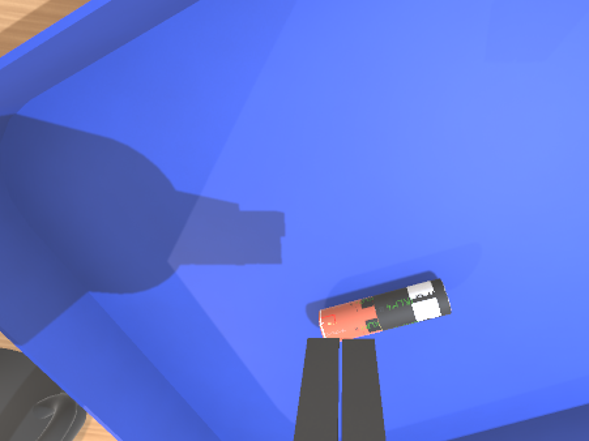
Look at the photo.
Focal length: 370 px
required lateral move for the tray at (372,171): right
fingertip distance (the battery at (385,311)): 6.3 centimetres
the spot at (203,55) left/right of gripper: left
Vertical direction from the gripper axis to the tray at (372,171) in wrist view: up
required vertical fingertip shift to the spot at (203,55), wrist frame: 9.3 centimetres up
